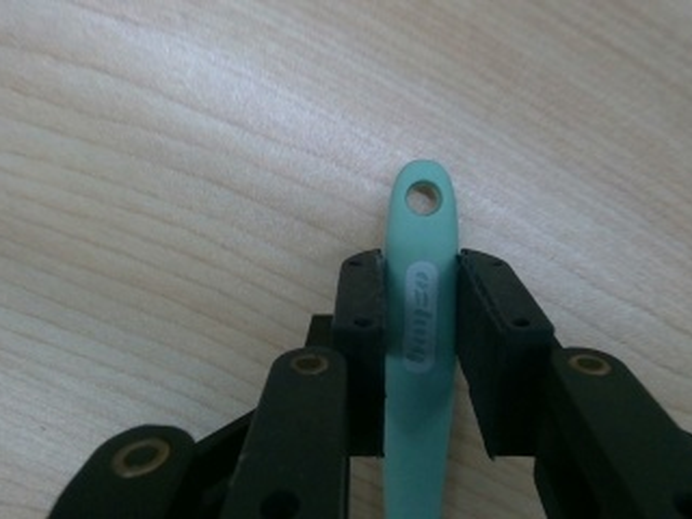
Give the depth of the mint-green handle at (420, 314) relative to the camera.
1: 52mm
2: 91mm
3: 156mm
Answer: 2: 91mm
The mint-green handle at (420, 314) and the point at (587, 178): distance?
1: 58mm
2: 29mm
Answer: 1: 58mm
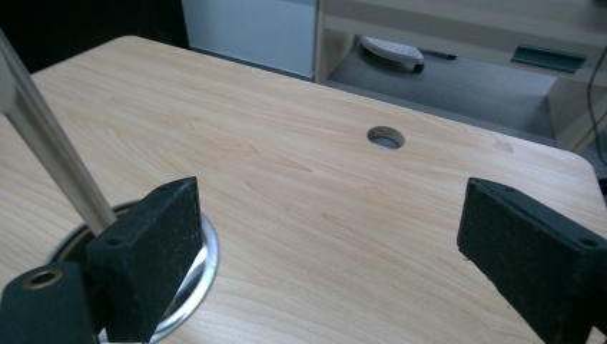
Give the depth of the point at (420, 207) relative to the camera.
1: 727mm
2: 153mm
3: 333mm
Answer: 3: 333mm
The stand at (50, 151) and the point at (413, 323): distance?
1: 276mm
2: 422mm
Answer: 1: 276mm
